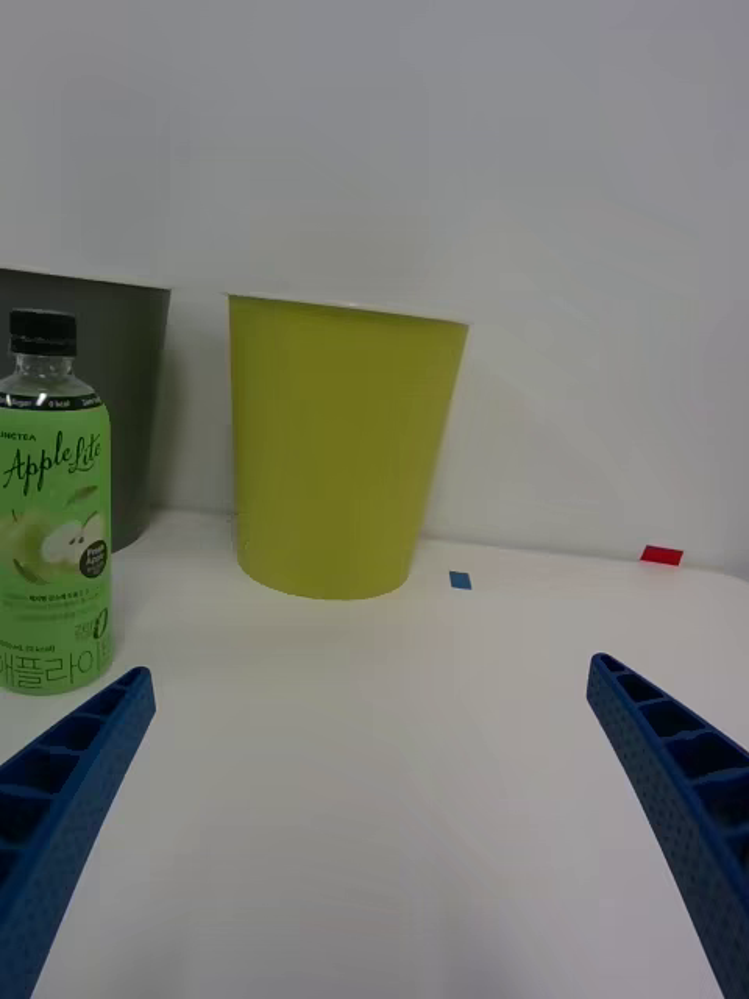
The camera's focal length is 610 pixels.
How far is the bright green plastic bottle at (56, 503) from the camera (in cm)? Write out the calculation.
True size ≈ 20.6 cm
Edge pixels: (56, 312), (56, 693)
Apparent size = 693 - 312 = 381 px
Depth = focal length · true size / apparent size = 610 · 20.6 / 381 = 33.0 cm
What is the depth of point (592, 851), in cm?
28.4
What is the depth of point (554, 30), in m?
0.508
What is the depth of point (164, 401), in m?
0.618
